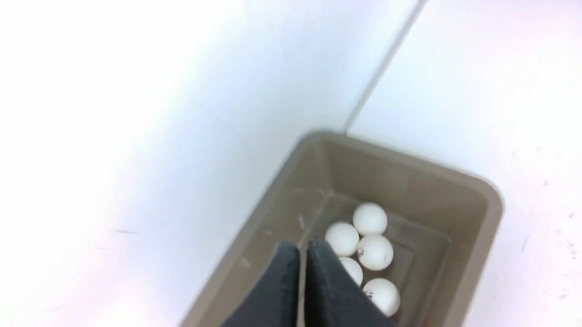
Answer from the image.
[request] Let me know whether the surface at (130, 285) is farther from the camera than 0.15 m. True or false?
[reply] True
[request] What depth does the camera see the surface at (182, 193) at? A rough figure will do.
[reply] 0.33 m
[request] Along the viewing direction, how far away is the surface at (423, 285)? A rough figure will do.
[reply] 0.47 m
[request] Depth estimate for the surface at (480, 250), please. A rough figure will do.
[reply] 0.39 m
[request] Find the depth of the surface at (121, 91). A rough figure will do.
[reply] 0.26 m
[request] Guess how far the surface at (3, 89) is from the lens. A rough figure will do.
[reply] 0.21 m
